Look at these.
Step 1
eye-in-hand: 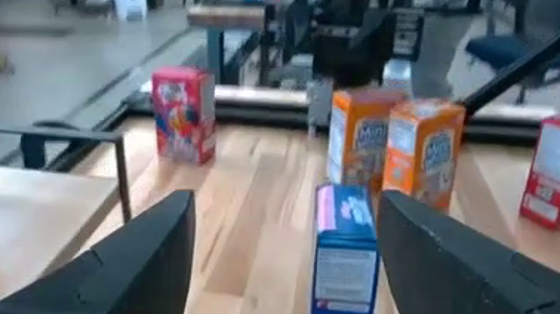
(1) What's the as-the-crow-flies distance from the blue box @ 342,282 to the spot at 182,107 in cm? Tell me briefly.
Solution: Somewhere around 38.0 cm.
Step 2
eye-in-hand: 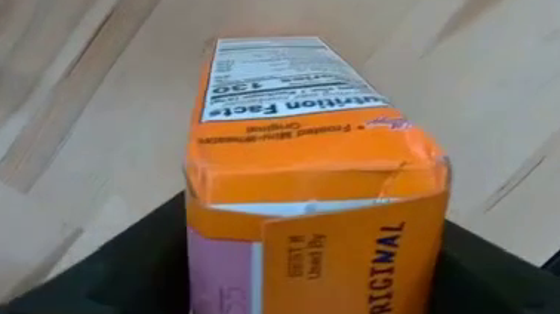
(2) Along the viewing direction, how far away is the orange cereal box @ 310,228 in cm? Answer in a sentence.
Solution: It's 7.4 cm away.
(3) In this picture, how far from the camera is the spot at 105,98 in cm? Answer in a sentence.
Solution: I'd estimate 18.6 cm.
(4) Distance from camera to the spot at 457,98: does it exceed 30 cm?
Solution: no
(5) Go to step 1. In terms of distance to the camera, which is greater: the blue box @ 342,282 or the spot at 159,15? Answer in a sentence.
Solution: The spot at 159,15 is further.
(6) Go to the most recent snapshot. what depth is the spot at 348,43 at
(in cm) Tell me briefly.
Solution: Close to 19.3 cm.
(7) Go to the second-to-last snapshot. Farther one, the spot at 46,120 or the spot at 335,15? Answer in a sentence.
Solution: The spot at 46,120 is further.
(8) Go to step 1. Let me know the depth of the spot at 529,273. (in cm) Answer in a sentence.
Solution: That's 7.1 cm.
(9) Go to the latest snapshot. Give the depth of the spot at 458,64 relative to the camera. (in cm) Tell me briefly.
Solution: Roughly 20.4 cm.
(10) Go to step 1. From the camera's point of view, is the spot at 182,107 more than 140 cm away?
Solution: no
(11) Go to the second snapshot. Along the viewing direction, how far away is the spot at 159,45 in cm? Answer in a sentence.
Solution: I'd say 18.1 cm.
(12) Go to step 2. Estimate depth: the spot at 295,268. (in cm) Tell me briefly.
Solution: Close to 7.6 cm.
